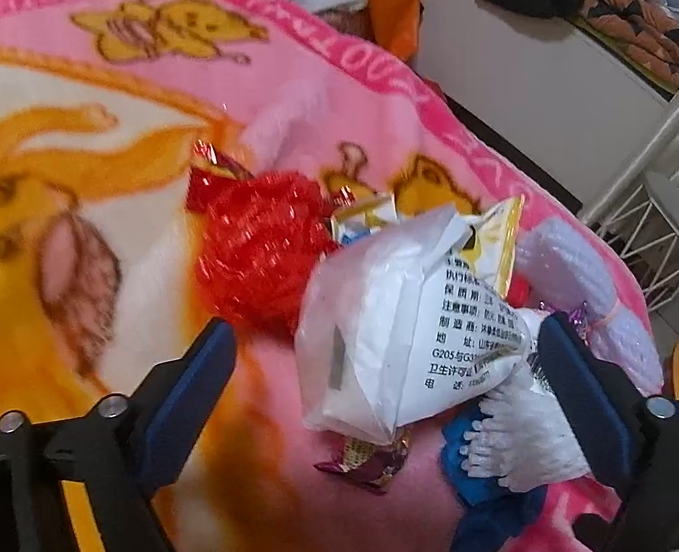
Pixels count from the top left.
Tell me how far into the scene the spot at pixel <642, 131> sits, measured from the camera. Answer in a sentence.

The depth of the spot at pixel <642, 131> is 42.6 in.

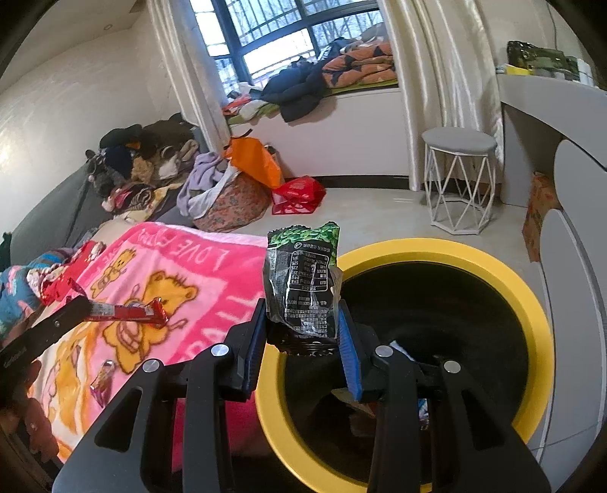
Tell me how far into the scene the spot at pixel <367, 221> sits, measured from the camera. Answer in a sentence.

The depth of the spot at pixel <367, 221> is 48.3 in.

